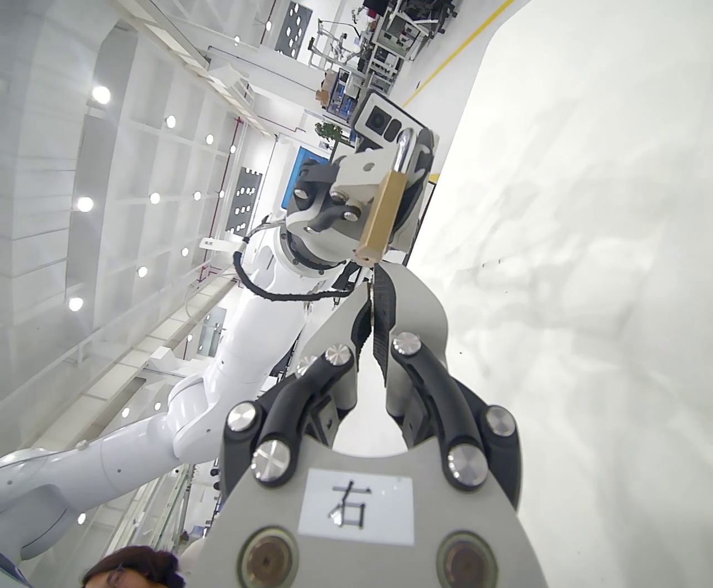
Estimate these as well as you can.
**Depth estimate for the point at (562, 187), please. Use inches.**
8.3in

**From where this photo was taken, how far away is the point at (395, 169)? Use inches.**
4.3in

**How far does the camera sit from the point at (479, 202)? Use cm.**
31.4cm

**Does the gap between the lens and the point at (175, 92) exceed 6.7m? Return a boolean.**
False

